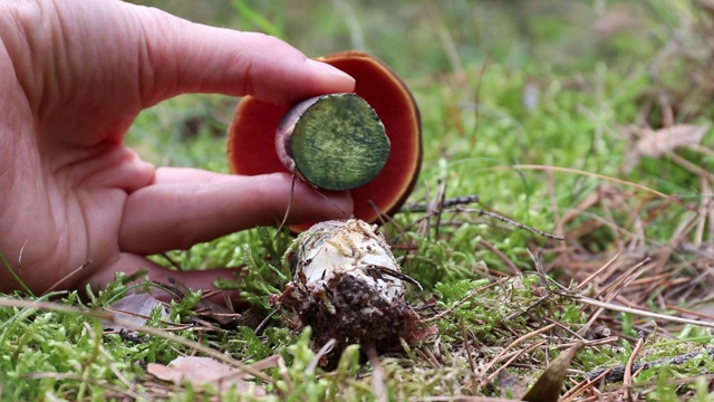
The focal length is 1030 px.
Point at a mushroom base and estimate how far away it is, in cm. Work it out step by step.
Pixel: (350, 313)
Opposite edges: (280, 296), (414, 328)
Size in the image = √((414 - 280)² + (328 - 296)²) = 138 px
True size ≈ 4.0 cm
Depth = focal length × true size / size in the image = 1030 × 4.0 / 138 = 29.9 cm
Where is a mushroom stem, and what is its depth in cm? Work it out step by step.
Pixel: (333, 141)
Opposite edges: (276, 133), (388, 150)
Size in the image = √((388 - 276)² + (150 - 133)²) = 113 px
True size ≈ 3.9 cm
Depth = focal length × true size / size in the image = 1030 × 3.9 / 113 = 35.5 cm
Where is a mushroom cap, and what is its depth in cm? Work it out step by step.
Pixel: (388, 111)
Opposite edges: (230, 135), (420, 135)
Size in the image = 420 - 230 = 190 px
True size ≈ 7.1 cm
Depth = focal length × true size / size in the image = 1030 × 7.1 / 190 = 38.5 cm
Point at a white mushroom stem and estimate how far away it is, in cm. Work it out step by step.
Pixel: (348, 258)
Opposite edges: (298, 246), (401, 271)
Size in the image = √((401 - 298)² + (271 - 246)²) = 106 px
True size ≈ 3.3 cm
Depth = focal length × true size / size in the image = 1030 × 3.3 / 106 = 32.1 cm
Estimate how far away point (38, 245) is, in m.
0.347
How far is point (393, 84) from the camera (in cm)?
37.3
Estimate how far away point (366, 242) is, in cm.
32.2
